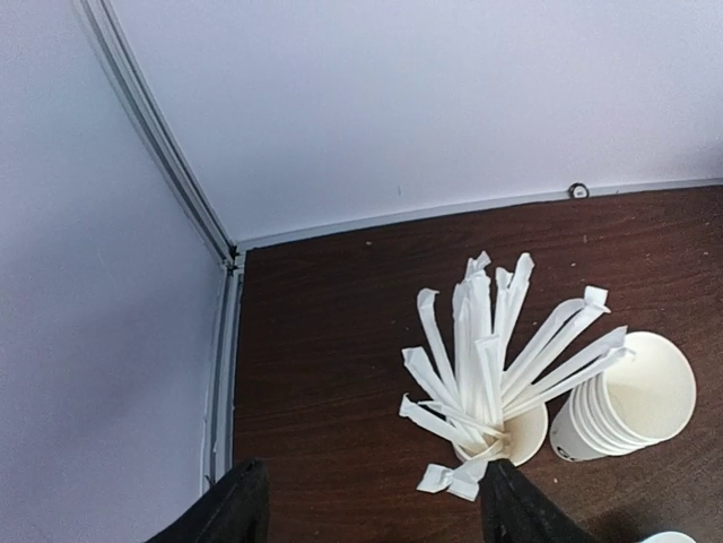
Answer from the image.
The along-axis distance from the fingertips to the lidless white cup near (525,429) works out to 15.4 cm.
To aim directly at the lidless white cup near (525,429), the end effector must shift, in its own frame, down.
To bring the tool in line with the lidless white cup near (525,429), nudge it right.
